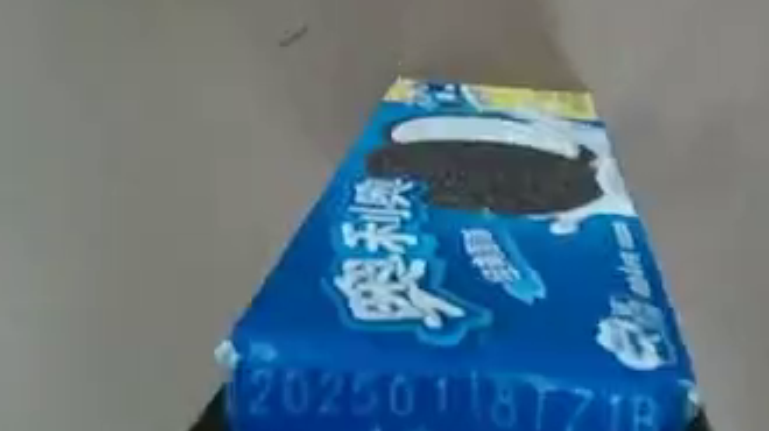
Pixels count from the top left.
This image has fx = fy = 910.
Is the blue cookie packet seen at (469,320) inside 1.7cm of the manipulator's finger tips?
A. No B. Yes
A
